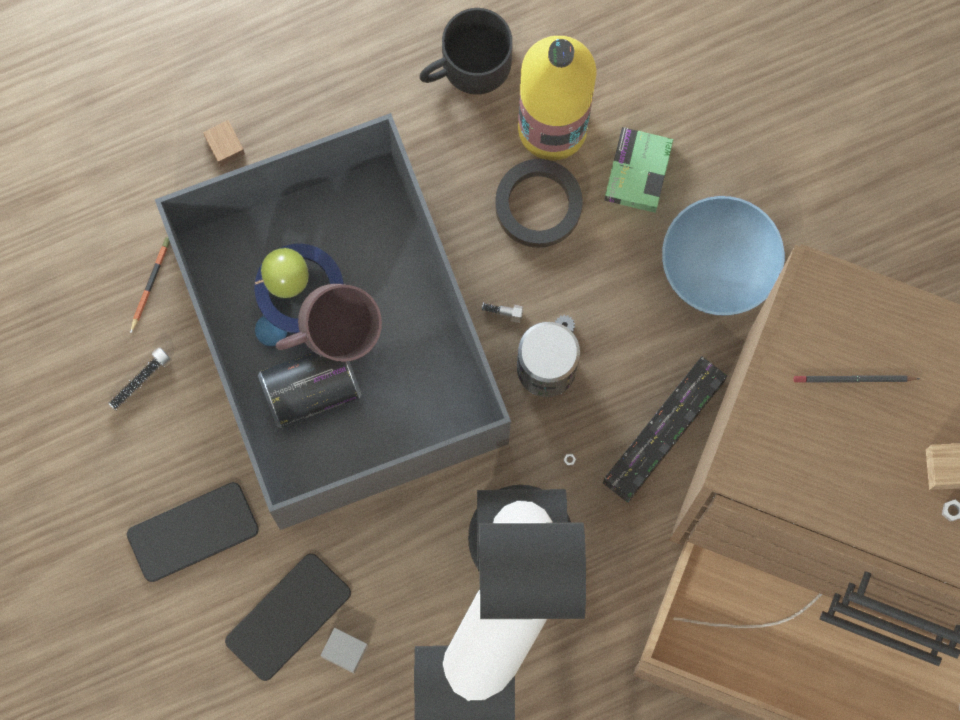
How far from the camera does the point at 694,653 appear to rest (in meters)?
3.110

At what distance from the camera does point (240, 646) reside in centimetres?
311.6

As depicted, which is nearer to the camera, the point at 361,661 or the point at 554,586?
the point at 554,586

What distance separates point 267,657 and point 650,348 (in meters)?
0.606

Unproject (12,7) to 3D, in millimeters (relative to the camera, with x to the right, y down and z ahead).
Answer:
(-596, -449, 3277)

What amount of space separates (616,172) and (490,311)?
0.235 meters

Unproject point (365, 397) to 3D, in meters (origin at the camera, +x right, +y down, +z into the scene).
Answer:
(-0.142, 0.046, 3.180)

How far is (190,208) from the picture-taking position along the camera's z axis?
10.257ft

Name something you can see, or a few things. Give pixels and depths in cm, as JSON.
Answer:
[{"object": "mug", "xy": [474, 52], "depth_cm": 326.4}, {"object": "bottle", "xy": [556, 97], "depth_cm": 300.0}]

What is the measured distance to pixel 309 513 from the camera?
3.109 metres

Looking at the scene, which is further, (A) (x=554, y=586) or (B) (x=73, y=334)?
(B) (x=73, y=334)

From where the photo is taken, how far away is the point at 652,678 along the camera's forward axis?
3047mm

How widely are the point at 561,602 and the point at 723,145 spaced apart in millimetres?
886

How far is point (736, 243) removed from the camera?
10.555 ft

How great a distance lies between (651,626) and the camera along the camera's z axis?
10.269ft

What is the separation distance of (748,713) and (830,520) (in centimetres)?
40.5

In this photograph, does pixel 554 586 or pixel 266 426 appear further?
pixel 266 426

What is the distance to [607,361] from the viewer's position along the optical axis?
125.68 inches
